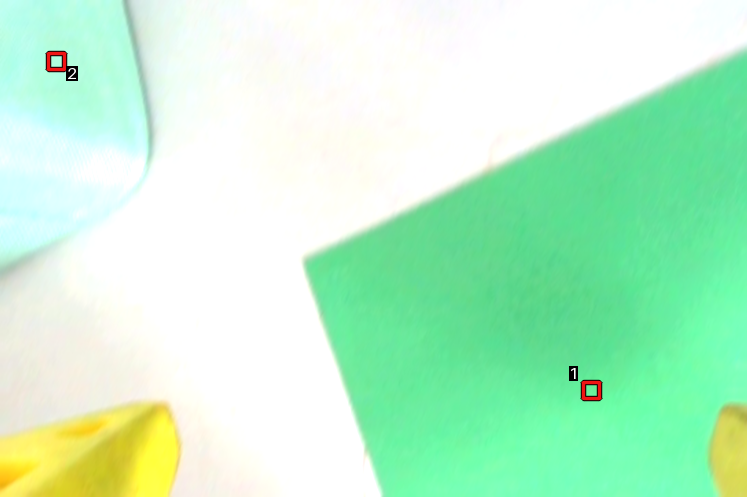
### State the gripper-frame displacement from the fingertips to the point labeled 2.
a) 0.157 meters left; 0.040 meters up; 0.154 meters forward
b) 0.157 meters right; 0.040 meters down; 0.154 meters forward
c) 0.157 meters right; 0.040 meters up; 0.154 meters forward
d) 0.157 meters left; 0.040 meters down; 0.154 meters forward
a

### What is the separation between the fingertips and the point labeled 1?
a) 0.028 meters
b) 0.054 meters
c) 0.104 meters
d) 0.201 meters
c

